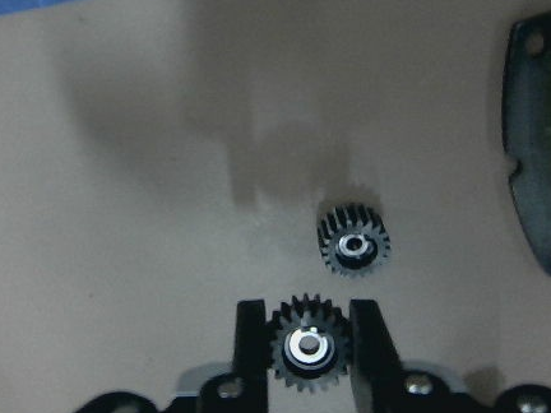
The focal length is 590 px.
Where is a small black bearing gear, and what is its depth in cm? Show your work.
Location: (352, 237)
Edges: (338, 207), (367, 273)
Apparent size = √((367 - 338)² + (273 - 207)²) = 72 px
True size ≈ 2.2 cm
Depth = focal length · true size / apparent size = 590 · 2.2 / 72 = 18.0 cm
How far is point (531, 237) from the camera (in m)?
0.191
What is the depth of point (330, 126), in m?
0.179
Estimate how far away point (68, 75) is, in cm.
16.9
